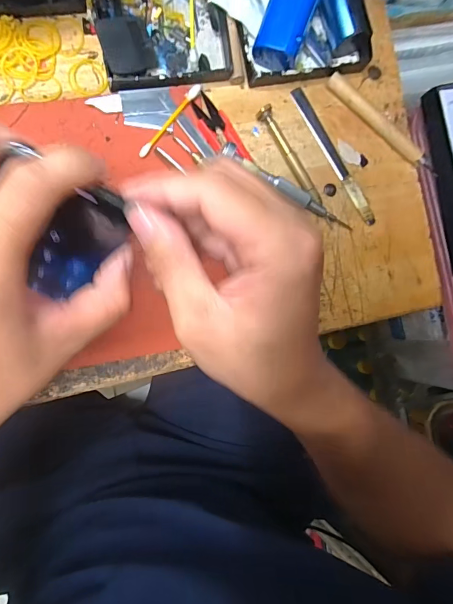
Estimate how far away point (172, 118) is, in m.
0.296
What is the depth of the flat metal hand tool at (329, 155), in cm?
32.2
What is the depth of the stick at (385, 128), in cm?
32.6
